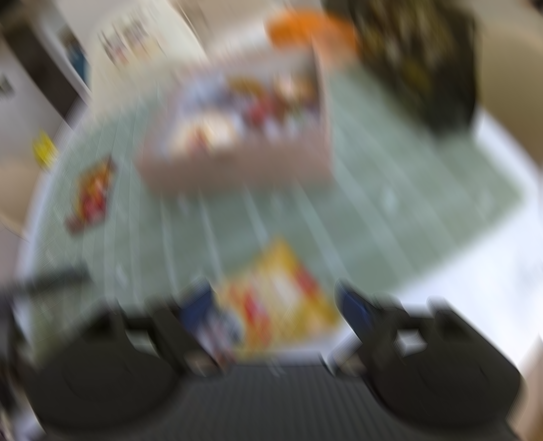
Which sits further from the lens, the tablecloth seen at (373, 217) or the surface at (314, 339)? Of the surface at (314, 339) and the tablecloth seen at (373, 217), the one sitting further away is the tablecloth seen at (373, 217).
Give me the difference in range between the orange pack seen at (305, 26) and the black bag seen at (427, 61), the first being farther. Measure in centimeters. The orange pack seen at (305, 26) is more remote from the camera than the black bag seen at (427, 61) by 11 centimeters.
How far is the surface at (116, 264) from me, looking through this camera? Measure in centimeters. The distance between the lens and the surface at (116, 264) is 26 centimeters.
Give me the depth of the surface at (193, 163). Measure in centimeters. The surface at (193, 163) has a depth from the camera of 22 centimeters.
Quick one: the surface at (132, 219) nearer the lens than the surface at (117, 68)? Yep
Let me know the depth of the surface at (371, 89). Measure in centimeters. The distance from the camera to the surface at (371, 89) is 30 centimeters.
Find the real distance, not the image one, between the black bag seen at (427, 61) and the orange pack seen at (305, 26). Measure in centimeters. The orange pack seen at (305, 26) lies at a distance from the black bag seen at (427, 61) of about 21 centimeters.
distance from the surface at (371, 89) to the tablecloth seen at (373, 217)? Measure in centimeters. Straight-line distance, the surface at (371, 89) to the tablecloth seen at (373, 217): 21 centimeters.
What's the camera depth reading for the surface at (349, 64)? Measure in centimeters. The camera sees the surface at (349, 64) at a depth of 34 centimeters.
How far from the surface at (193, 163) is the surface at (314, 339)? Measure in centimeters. The distance separating the surface at (314, 339) and the surface at (193, 163) is roughly 18 centimeters.
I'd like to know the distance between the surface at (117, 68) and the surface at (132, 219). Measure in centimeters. Taking depth into account, the surface at (117, 68) and the surface at (132, 219) are 46 centimeters apart.
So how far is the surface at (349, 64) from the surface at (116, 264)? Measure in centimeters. The segment joining the surface at (349, 64) and the surface at (116, 264) has a length of 45 centimeters.
